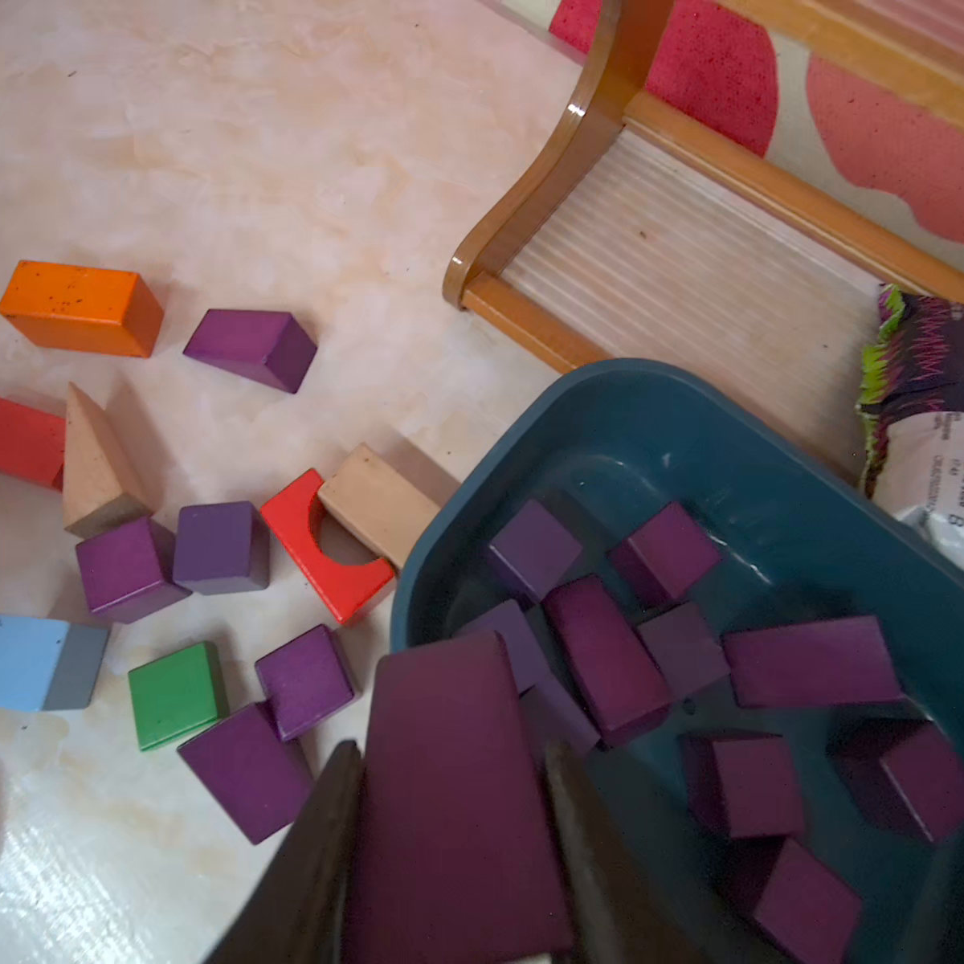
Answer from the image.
1. Let's figure out how wide the long purple brick seen at (621, 680) is.
Best guess: 30 mm.
2. Tell me the distance from the viewpoint to the large purple wedge brick seen at (814, 664).
I'd say 215 mm.
3. How far from the long purple brick seen at (621, 680) is the large purple wedge brick seen at (814, 664)?
Approximately 77 mm.
4. Range to the long purple brick seen at (621, 680)?
Estimated at 216 mm.
